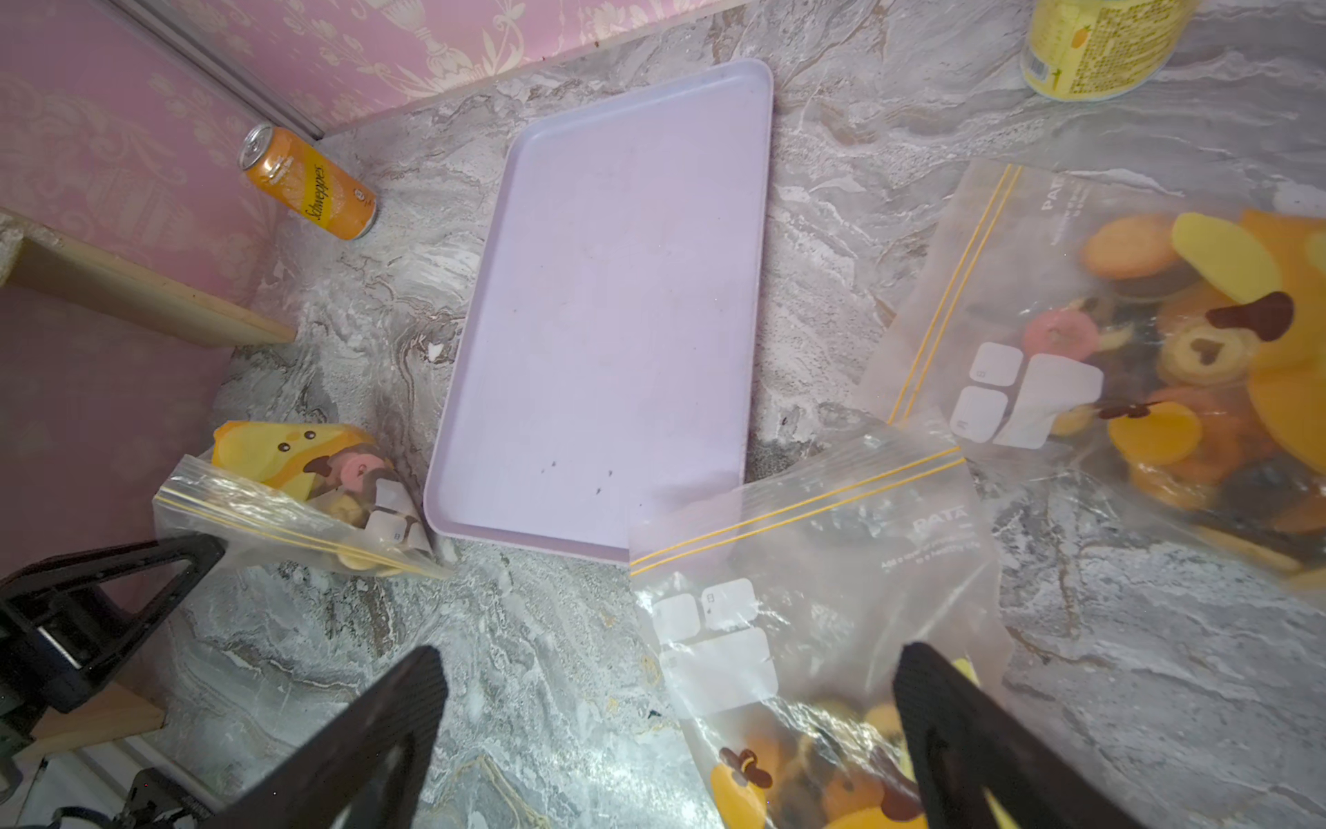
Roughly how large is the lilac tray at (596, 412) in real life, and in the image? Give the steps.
Physical span ≈ 38.3 cm
Opposite edges: (571, 554), (650, 88)
Apparent span = √((650 − 571)² + (554 − 88)²) = 473 px
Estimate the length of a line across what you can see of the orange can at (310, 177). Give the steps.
Physical span ≈ 6.2 cm
Opposite edges: (290, 207), (325, 158)
Apparent span = √((325 − 290)² + (207 − 158)²) = 60 px
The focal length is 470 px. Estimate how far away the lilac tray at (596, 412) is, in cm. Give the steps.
Distance = focal length × physical span ÷ apparent span = 470 × 38.3 ÷ 473 = 38.1 cm
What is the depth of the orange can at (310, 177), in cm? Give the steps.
Distance = focal length × physical span ÷ apparent span = 470 × 6.2 ÷ 60 = 48.6 cm
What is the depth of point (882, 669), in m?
0.21
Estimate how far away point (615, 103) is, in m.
0.44
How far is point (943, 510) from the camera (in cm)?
21.3
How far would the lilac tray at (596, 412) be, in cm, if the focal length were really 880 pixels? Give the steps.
Distance = focal length × physical span ÷ apparent span = 880 × 38.3 ÷ 473 = 71.3 cm
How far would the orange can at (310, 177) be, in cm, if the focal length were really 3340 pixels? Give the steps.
Distance = focal length × physical span ÷ apparent span = 3340 × 6.2 ÷ 60 = 345.1 cm
